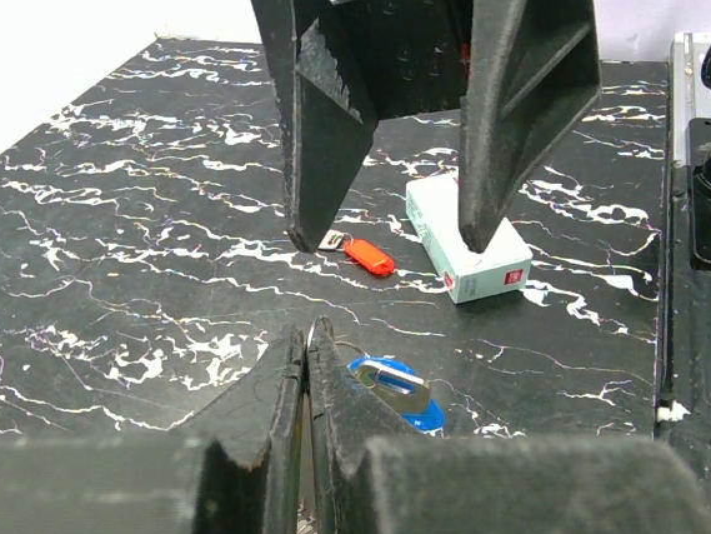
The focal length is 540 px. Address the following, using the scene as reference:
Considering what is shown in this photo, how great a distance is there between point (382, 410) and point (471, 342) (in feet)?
0.967

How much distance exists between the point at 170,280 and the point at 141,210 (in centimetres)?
11.3

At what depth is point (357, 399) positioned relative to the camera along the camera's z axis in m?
0.093

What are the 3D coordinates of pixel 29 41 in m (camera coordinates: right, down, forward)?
(-0.410, -0.283, 0.647)

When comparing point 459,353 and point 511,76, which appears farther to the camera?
point 459,353

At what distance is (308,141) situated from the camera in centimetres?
17.5

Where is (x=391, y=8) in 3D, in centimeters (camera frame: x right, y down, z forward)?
(1.2, -8.9, 18.8)

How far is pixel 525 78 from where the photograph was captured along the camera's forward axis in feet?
0.510

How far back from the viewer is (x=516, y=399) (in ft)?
1.113

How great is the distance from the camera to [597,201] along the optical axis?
466 mm

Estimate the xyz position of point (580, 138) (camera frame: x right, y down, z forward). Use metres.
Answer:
(0.214, -0.123, 0.535)

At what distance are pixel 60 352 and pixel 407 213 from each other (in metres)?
0.296

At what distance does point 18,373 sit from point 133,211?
18.9 centimetres

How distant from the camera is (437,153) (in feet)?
1.756

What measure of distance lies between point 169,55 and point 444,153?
479 millimetres

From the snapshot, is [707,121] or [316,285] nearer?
[316,285]

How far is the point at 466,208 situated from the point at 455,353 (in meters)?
0.238

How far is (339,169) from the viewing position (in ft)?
0.633

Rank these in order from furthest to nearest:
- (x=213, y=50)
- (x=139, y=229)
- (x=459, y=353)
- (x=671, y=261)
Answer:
(x=213, y=50) → (x=139, y=229) → (x=671, y=261) → (x=459, y=353)

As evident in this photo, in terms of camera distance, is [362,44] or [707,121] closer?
[362,44]

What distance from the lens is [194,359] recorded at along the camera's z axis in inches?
14.92

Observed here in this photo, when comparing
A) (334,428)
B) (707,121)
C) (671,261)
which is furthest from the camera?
(707,121)

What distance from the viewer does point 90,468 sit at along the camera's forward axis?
0.100ft
